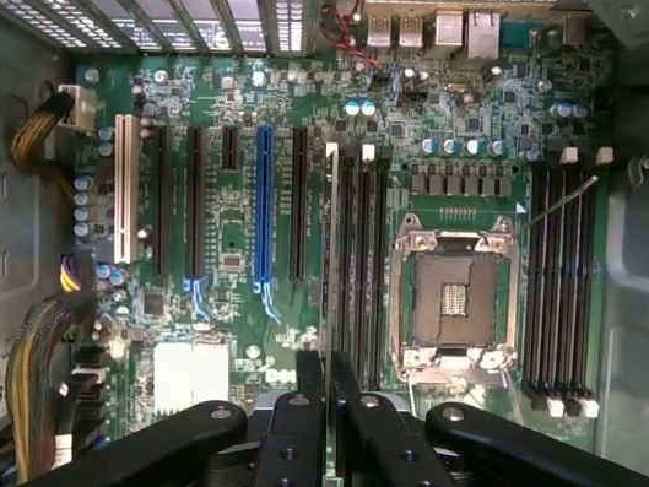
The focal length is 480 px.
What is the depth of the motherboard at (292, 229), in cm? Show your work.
Real size ≈ 31.6 cm
Opposite edges: (75, 225), (603, 236)
Apparent size = √((603 − 75)² + (236 − 225)²) = 528 px
Depth = focal length × real size / apparent size = 480 × 31.6 / 528 = 28.7 cm
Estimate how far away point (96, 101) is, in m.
0.289
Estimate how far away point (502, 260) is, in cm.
29.1
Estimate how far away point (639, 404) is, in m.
0.261
